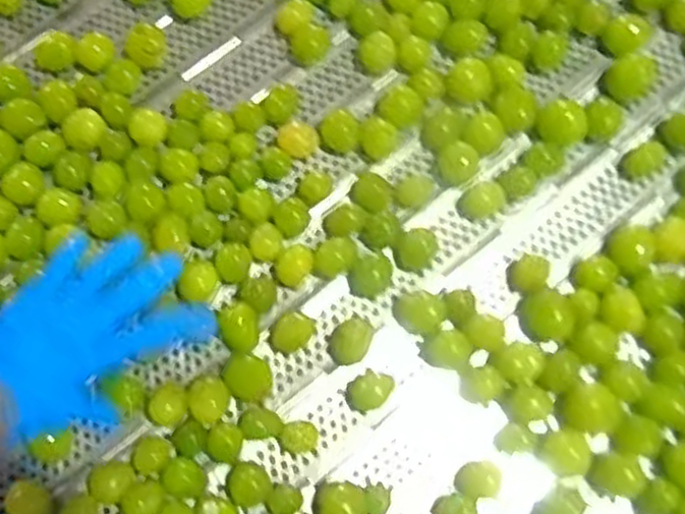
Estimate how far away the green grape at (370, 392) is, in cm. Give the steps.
Opposite edges: (350, 408), (391, 376)
True size ~ 3.7 cm
Size in the image = sqrt((391 - 350)**2 + (408 - 376)**2) = 52 px
Focal length ~ 770 px
Depth = focal length * true size / size in the image = 770 * 3.7 / 52 = 54.8 cm
